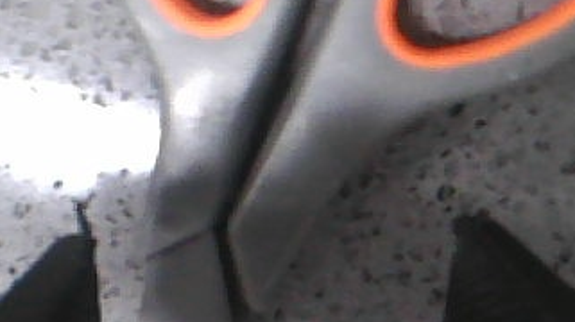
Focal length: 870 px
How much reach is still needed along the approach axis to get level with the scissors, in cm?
2.0

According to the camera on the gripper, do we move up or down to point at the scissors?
up

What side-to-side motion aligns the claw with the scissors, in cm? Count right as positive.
-0.3

